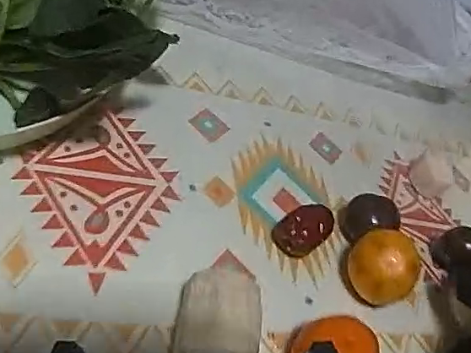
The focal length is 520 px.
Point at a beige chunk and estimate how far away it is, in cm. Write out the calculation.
Pixel: (215, 328)
Edges: (176, 318), (260, 329)
Apparent size = √((260 − 176)² + (329 − 318)²) = 85 px
Physical size ≈ 2.9 cm
Distance = focal length × physical size / apparent size = 520 × 2.9 / 85 = 17.7 cm
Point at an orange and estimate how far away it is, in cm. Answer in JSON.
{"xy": [358, 349], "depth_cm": 18.0}
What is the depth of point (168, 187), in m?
0.233
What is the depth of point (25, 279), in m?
0.184
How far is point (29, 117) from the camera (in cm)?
20.3
